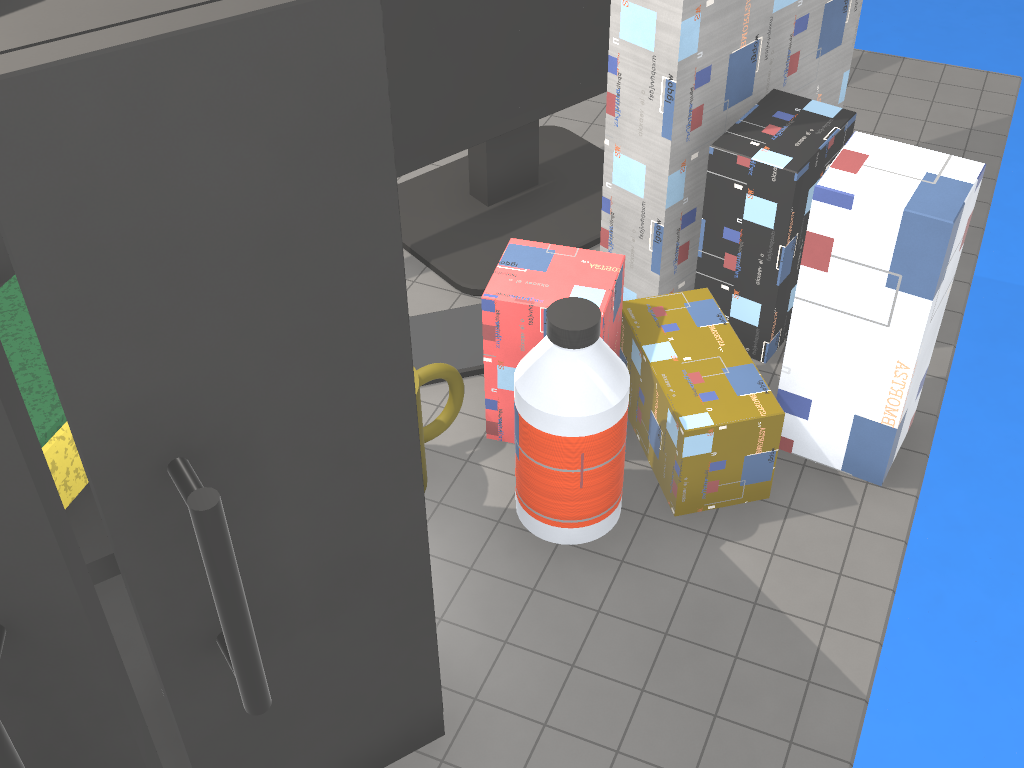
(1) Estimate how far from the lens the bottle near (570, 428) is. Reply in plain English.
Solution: The camera sees the bottle near (570, 428) at a depth of 26.2 inches.
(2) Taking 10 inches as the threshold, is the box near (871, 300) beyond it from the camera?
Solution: yes
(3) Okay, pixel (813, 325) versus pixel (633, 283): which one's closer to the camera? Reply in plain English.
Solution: In this photo, of pixel (813, 325) and pixel (633, 283), the one closer to the camera is pixel (813, 325).
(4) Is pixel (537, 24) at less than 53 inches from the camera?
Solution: yes
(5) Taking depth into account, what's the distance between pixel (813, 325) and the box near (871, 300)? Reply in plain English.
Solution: The 3D distance between pixel (813, 325) and the box near (871, 300) comes to 1.7 inches.
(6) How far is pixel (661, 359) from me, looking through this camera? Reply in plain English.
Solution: The range from the camera to pixel (661, 359) is 29.3 inches.
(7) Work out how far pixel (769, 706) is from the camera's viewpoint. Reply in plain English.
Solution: The distance from the camera to pixel (769, 706) is 25.3 inches.
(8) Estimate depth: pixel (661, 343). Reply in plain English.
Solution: Looking through the camera, pixel (661, 343) is about 29.8 inches away.
